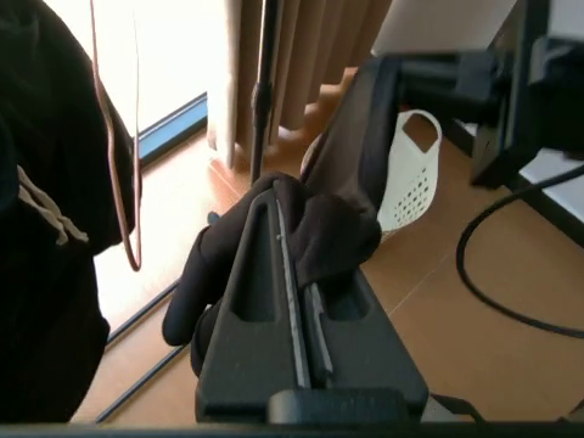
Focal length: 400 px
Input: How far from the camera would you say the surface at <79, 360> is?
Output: 50.8 centimetres
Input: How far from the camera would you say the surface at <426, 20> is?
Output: 149.1 centimetres
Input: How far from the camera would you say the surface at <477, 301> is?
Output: 141.7 centimetres
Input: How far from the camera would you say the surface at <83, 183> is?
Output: 54.6 centimetres
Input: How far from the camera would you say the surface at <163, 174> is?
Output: 149.2 centimetres
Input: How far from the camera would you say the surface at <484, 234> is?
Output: 155.5 centimetres
